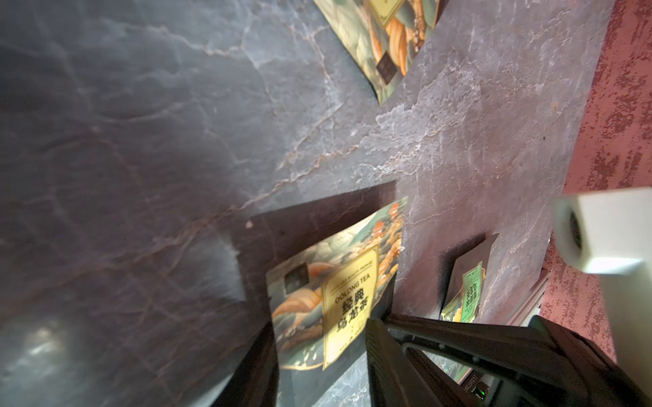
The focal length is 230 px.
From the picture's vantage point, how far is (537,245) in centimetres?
33.2

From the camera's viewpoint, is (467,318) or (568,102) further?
(568,102)

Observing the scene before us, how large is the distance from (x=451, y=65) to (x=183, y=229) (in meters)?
0.149

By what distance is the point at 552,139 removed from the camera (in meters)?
0.263

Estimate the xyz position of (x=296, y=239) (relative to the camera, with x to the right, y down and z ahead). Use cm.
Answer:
(-1.1, 1.5, 9.3)

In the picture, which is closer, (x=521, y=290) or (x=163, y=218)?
(x=163, y=218)

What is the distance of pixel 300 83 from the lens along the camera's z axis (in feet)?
0.263

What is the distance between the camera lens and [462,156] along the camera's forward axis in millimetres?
155

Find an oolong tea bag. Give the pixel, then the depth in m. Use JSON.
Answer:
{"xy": [339, 282], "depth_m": 0.106}

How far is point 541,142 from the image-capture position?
0.244m

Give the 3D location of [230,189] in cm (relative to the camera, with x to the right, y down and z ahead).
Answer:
(-3.0, -0.4, 7.4)

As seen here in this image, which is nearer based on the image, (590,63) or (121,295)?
(121,295)

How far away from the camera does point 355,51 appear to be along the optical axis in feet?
0.286

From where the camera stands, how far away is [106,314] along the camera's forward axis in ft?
0.207

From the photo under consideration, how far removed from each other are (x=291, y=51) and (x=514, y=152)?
0.227 m

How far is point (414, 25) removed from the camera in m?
0.097

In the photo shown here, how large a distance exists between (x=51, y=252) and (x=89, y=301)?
15 mm

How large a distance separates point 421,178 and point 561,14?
8.48 inches
